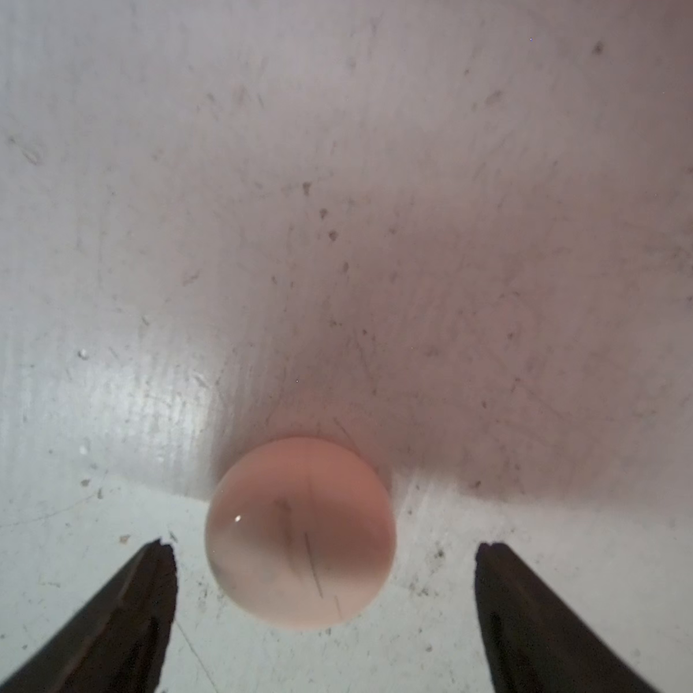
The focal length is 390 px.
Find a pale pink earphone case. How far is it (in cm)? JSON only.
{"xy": [300, 533], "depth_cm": 9.2}
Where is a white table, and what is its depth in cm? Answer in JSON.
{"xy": [37, 241], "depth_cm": 9.1}
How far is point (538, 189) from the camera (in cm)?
8.7
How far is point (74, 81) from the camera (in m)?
0.081
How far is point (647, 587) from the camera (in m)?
0.121
